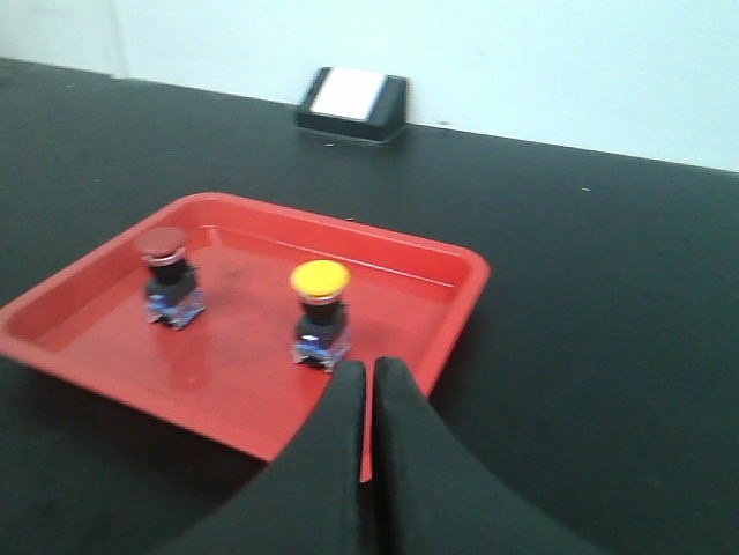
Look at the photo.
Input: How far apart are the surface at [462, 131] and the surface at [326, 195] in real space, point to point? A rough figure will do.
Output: around 280 mm
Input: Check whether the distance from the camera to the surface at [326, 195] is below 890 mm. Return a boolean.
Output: true
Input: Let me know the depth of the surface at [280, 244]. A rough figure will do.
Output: around 582 mm
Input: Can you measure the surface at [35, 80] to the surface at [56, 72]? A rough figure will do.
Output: around 55 mm
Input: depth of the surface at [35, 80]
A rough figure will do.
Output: around 1071 mm
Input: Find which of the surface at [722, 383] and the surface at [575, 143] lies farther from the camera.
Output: the surface at [575, 143]
